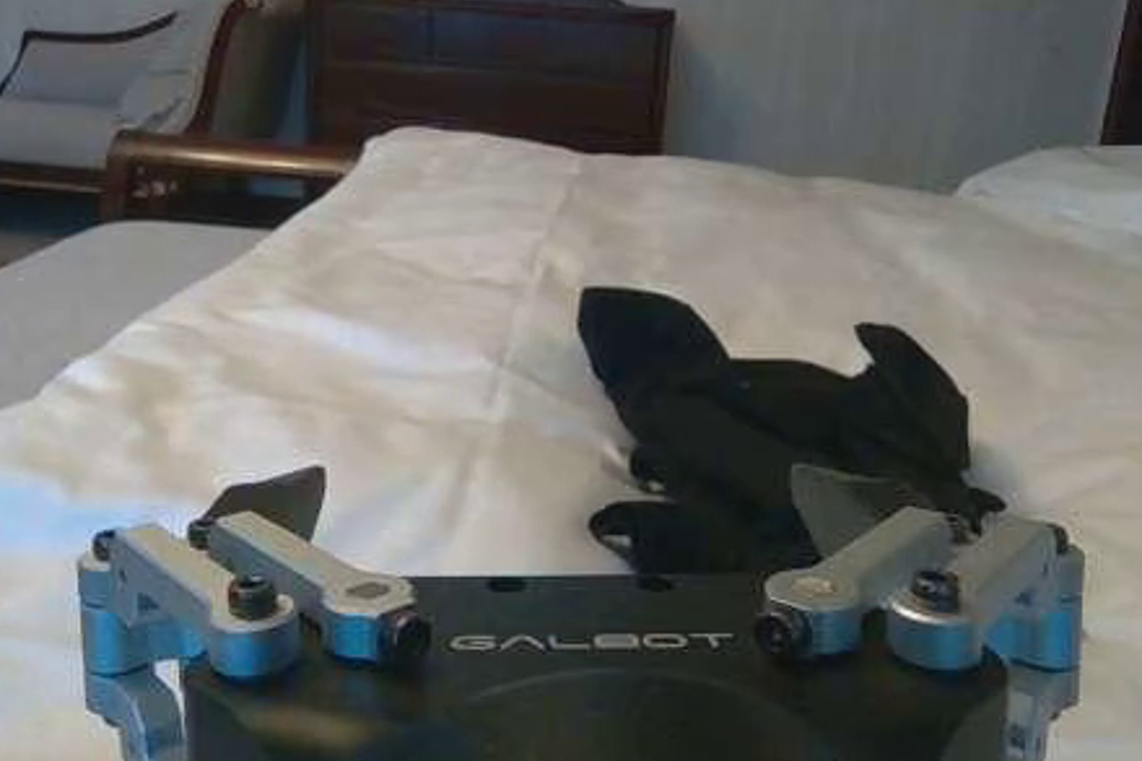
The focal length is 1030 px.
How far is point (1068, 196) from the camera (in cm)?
147.1
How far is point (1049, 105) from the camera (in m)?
3.566
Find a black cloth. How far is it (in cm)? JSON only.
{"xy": [722, 427], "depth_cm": 53.8}
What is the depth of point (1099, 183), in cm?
146.0
